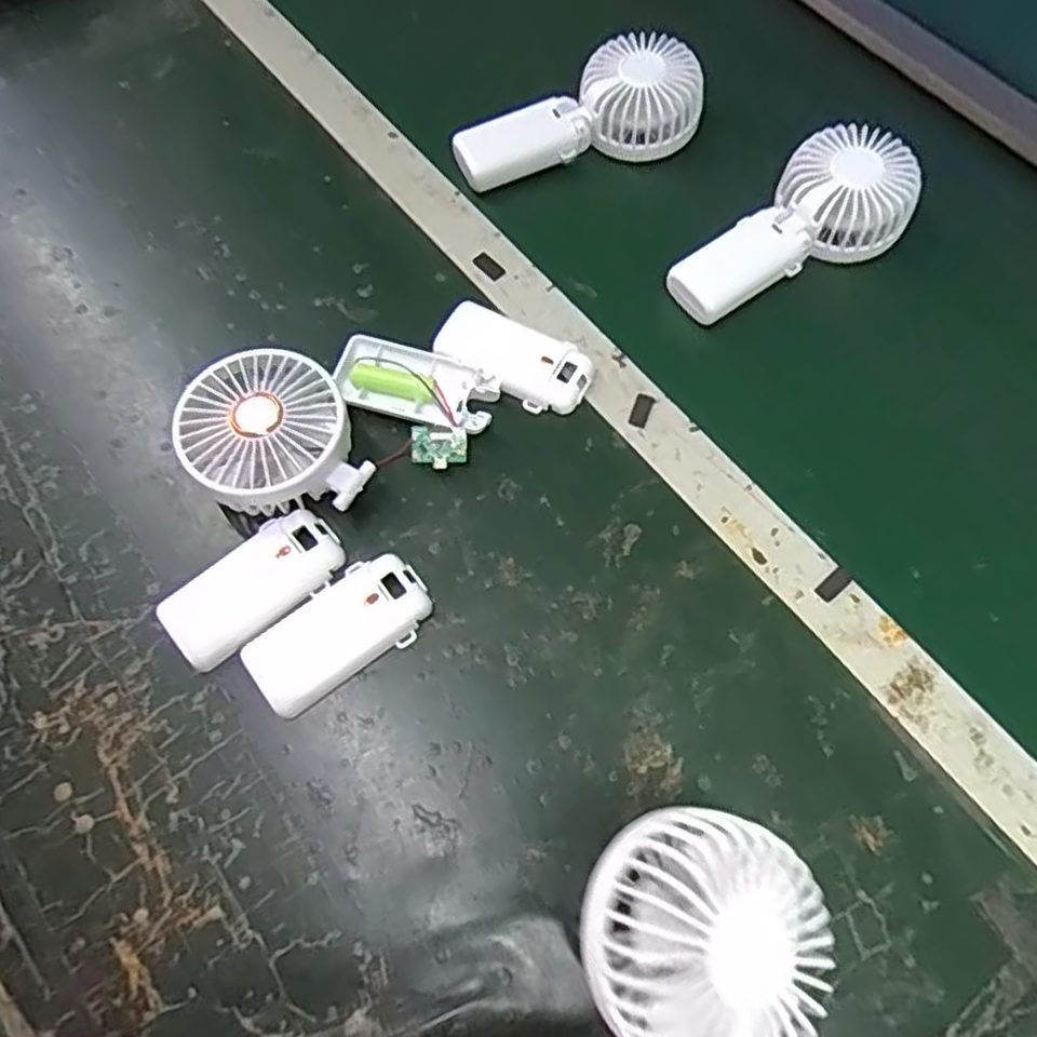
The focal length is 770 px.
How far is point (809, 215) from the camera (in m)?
0.479
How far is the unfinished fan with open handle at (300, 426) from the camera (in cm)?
42.3
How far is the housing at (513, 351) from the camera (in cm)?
46.5
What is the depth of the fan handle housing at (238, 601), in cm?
40.4
